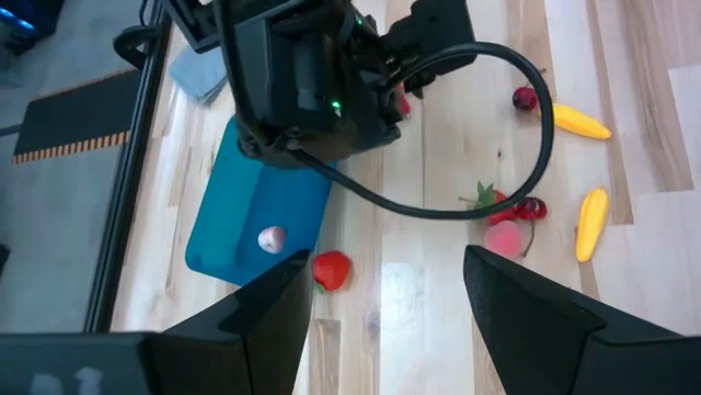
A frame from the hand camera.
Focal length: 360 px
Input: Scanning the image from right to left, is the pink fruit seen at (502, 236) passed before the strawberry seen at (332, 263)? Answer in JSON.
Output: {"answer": "yes"}
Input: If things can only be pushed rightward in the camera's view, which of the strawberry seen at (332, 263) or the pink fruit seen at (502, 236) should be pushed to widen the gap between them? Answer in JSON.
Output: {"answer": "the pink fruit"}
